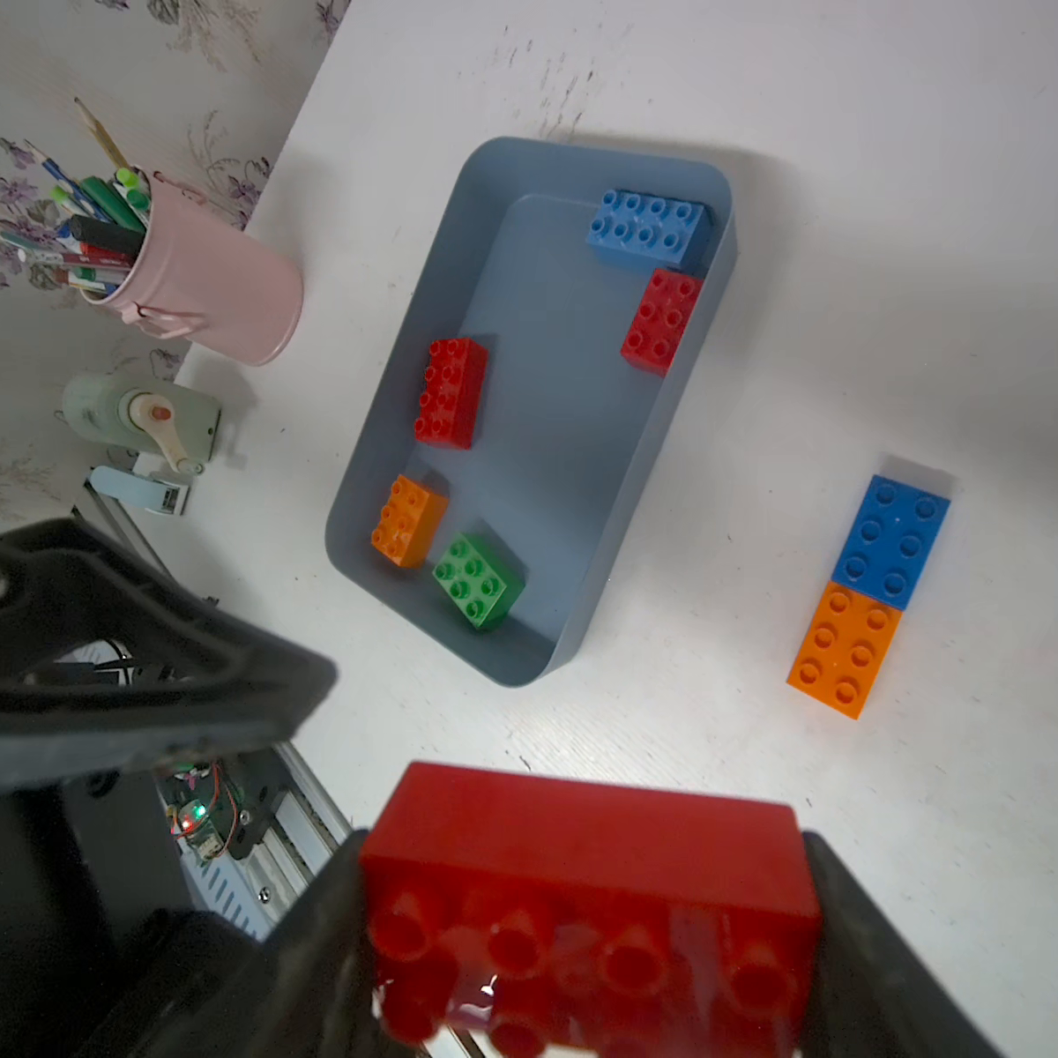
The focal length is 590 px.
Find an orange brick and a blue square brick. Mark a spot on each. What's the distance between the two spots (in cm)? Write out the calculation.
Orange brick: pixel (853, 626), depth ≈ 25.8 cm
Blue square brick: pixel (901, 516), depth ≈ 25.8 cm
Gap in the image plane ≈ 4.9 cm
Depth gap = 25.8 - 25.8 = 0.0 cm
Straight-line distance = √(gap in the image plane² + depth gap²) = √(4.9² + 0.0²) = 4.9 cm
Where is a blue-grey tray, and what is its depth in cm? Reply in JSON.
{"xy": [518, 288], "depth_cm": 38.9}
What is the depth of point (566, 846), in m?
0.08
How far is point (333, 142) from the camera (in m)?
0.50
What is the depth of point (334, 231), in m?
0.48
